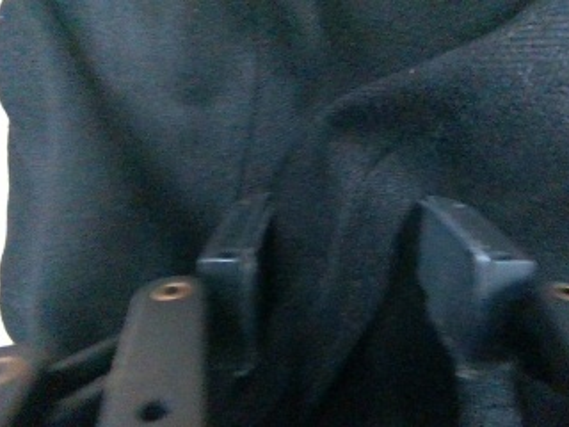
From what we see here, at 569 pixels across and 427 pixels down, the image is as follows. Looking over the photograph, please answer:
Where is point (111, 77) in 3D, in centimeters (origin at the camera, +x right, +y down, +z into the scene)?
(-5.8, -4.6, 13.4)

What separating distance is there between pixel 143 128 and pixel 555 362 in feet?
0.422

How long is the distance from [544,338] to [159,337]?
6.4 centimetres

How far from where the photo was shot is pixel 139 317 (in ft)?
0.222

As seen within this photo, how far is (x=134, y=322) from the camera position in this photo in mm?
67

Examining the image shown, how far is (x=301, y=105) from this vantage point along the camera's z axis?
0.133 meters

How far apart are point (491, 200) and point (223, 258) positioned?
9.1cm

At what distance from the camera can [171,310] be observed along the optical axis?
0.069 meters

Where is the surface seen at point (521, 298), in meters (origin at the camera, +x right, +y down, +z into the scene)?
(0.046, 0.016, 0.071)

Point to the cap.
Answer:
(336,232)

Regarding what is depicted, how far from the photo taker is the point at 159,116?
13.3 centimetres

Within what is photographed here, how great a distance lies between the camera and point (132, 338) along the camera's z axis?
6.3 centimetres

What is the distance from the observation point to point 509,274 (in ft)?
0.229

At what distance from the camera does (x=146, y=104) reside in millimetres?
133
